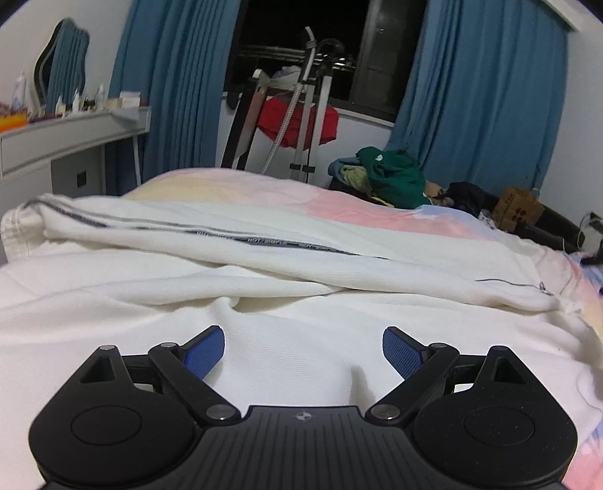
the point at [93, 252] vs the point at [293, 140] farther: point at [293, 140]
the point at [407, 108] camera range (mm): 1507
estimated 3D distance, the point at [407, 108] to the point at [379, 468] (mm): 1879
the point at [164, 221] camera distance (mm): 296
